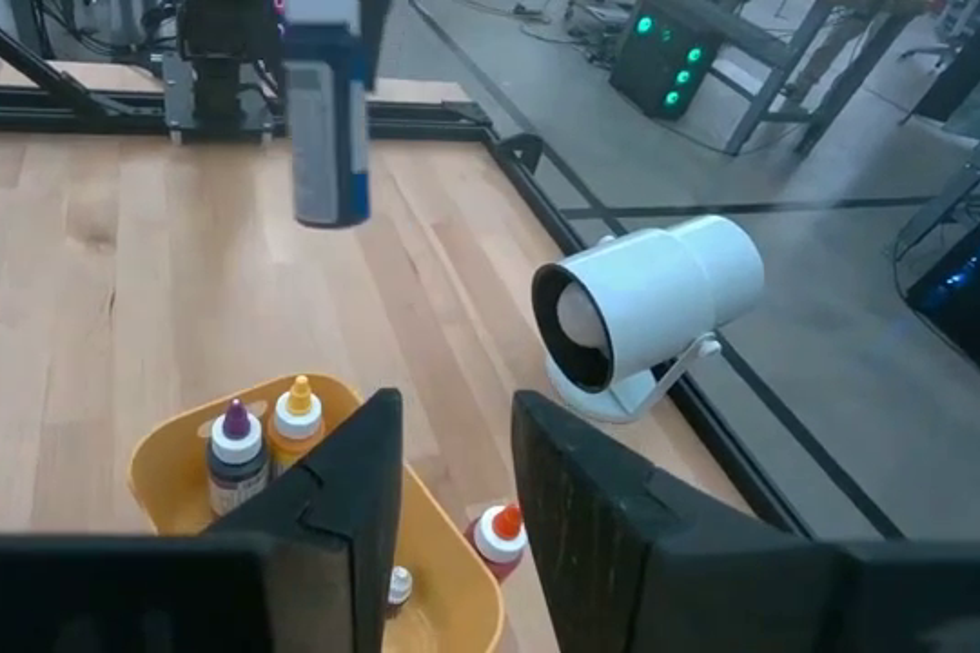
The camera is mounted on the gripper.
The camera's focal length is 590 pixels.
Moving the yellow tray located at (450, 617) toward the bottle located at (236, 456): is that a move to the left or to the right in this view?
left

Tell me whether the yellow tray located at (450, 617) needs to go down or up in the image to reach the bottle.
up

